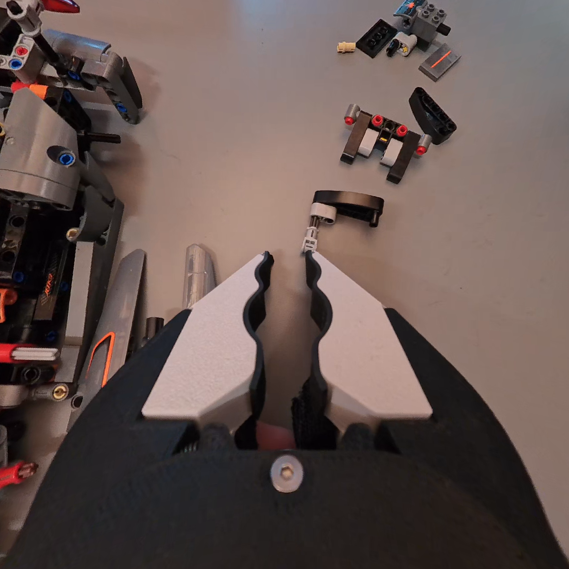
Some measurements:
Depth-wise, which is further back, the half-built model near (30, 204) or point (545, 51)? point (545, 51)
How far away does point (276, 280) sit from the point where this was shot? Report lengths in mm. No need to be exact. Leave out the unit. 153
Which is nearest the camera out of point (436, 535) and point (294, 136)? point (436, 535)
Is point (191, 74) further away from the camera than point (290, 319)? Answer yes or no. Yes.
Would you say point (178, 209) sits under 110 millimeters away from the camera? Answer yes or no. No.
